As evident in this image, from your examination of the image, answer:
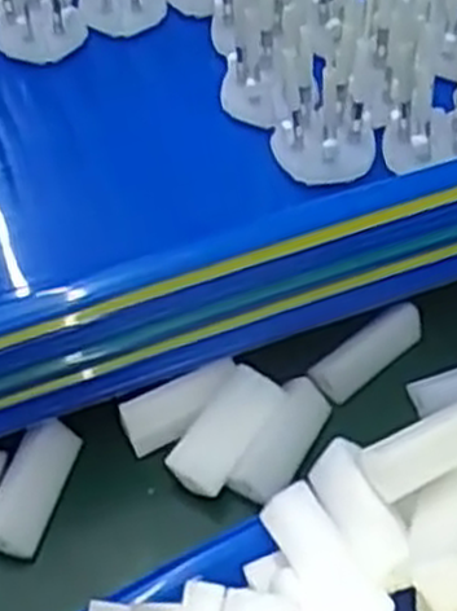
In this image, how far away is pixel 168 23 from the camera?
0.429 m

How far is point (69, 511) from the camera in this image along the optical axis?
1.133ft

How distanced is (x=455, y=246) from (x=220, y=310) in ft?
0.297

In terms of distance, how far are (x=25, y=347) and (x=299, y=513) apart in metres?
0.098

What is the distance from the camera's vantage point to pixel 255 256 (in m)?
0.315

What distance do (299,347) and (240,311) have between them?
0.114 ft

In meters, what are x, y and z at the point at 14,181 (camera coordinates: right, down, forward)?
(-0.083, -0.048, 0.378)

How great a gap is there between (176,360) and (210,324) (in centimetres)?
1.9

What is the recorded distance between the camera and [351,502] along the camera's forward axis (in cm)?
29.7

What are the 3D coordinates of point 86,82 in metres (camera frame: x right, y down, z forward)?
(-0.059, -0.093, 0.399)

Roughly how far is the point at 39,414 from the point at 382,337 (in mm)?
129

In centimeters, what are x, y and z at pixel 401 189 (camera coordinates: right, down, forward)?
(5.8, -3.9, 32.4)

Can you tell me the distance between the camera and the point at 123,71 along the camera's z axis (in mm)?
402

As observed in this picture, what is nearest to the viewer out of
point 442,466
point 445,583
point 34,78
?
point 445,583

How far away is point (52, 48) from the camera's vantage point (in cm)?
40.7

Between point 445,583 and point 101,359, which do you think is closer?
point 445,583

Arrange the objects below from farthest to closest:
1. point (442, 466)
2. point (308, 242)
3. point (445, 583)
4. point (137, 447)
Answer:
point (137, 447), point (308, 242), point (442, 466), point (445, 583)

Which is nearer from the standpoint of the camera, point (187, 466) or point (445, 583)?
point (445, 583)

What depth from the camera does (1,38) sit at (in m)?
0.402

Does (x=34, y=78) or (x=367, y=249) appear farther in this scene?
(x=34, y=78)

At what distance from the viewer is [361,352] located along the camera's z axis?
36.7cm

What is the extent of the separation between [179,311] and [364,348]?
0.082m

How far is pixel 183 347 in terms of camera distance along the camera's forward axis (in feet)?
1.104
